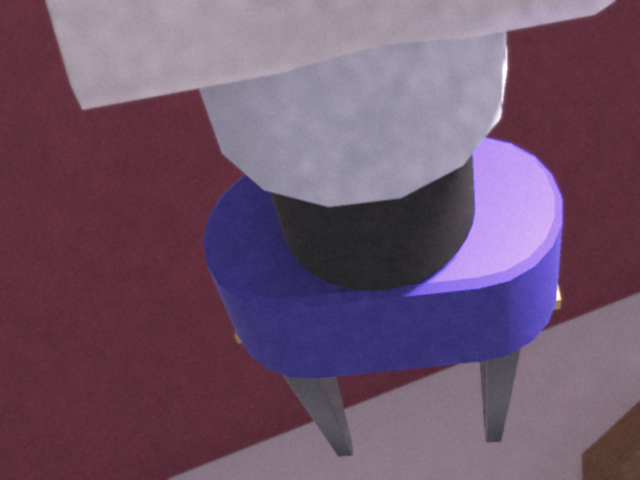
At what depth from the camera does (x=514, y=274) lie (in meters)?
0.251

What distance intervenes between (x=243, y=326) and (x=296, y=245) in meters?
0.038

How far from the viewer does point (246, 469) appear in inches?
97.36

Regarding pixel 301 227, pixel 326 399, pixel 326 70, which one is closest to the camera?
pixel 326 70

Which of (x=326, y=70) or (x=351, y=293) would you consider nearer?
(x=326, y=70)

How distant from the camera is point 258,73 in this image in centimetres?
17.4

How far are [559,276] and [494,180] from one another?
2.674m

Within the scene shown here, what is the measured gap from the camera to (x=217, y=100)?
201 millimetres

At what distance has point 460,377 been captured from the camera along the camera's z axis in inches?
107.40

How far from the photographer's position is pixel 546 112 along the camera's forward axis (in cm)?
266.1

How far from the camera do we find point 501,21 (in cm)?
17.5

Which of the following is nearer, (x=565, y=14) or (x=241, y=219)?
(x=565, y=14)

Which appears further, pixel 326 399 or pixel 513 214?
pixel 326 399

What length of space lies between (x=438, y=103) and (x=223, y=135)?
0.048m

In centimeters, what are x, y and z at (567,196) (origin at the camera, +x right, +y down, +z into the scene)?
(68.7, -12.1, 278.4)

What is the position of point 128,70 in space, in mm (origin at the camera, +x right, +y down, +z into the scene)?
(-29, -26, 153)

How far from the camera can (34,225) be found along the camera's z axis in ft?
7.007

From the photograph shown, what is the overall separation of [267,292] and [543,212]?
74mm

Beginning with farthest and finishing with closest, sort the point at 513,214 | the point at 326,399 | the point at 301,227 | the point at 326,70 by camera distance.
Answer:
the point at 326,399 → the point at 513,214 → the point at 301,227 → the point at 326,70

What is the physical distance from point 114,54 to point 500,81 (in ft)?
0.294

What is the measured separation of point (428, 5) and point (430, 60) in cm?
2.4

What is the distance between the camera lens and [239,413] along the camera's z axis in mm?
2515

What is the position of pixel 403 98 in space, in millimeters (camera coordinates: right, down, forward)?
(15, -26, 186)
